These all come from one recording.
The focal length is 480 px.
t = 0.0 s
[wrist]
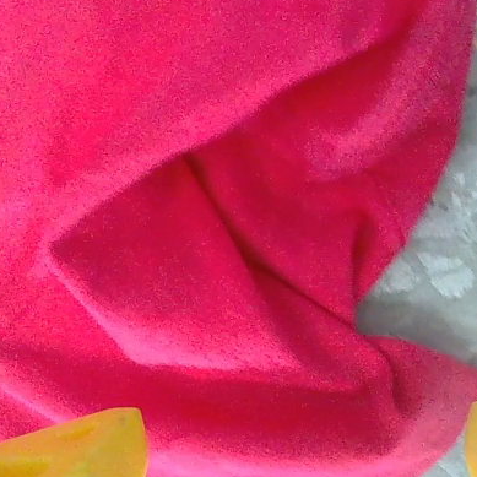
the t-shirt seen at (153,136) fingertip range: 8 cm
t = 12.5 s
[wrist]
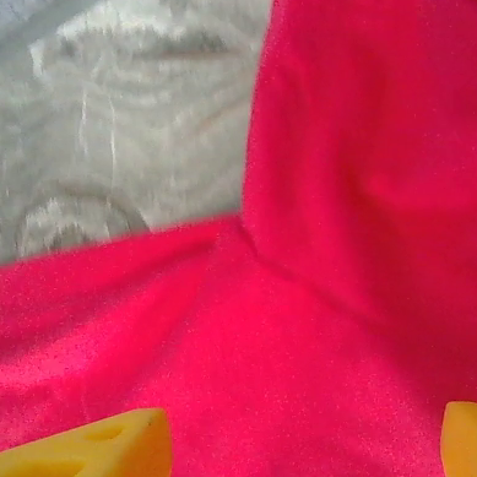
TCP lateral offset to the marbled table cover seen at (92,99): Left: 11 cm
